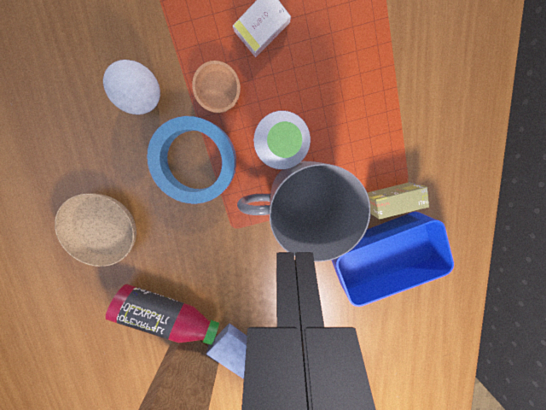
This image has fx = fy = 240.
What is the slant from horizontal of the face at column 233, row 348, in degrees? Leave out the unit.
0
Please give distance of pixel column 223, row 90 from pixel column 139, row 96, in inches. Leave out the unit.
3.7
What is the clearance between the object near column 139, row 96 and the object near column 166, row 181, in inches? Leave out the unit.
0.8
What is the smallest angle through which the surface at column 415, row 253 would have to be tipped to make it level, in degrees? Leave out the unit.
0
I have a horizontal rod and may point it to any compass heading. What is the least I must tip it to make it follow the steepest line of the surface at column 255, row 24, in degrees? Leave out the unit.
0
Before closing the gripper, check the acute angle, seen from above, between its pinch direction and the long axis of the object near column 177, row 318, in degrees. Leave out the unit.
23
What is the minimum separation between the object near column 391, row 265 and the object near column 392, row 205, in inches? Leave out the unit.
0.7
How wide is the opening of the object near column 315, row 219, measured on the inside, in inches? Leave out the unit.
3.7
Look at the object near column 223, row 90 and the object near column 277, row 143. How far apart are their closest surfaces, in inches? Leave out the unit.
1.6
